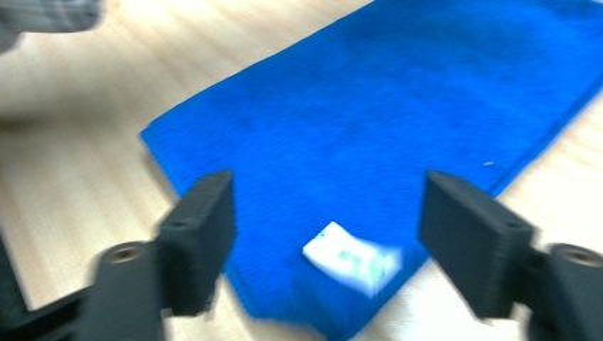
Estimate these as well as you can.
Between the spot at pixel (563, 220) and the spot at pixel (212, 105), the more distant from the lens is the spot at pixel (212, 105).
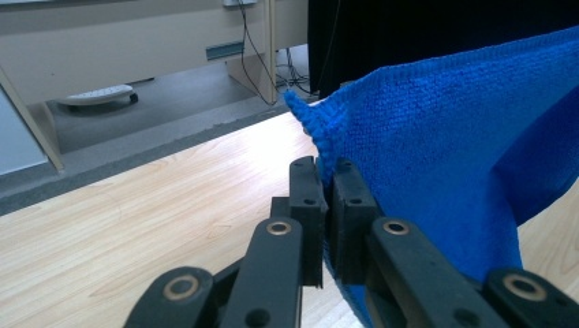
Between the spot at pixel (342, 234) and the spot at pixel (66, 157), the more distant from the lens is the spot at pixel (66, 157).
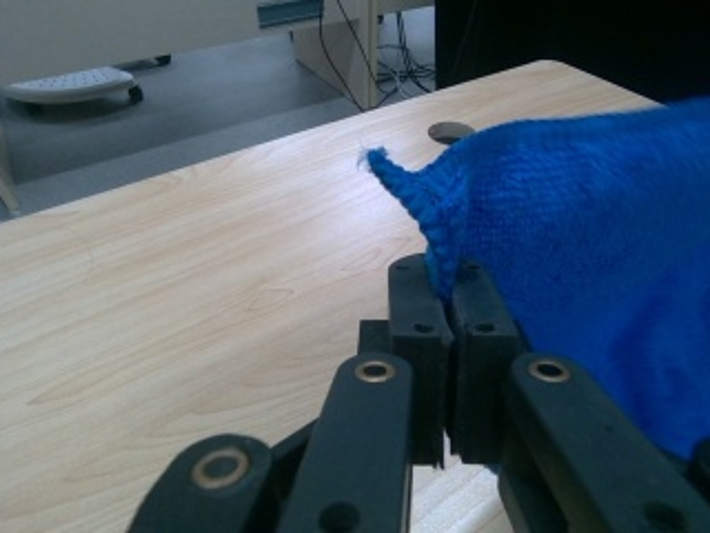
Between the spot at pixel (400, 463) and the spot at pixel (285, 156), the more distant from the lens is the spot at pixel (285, 156).
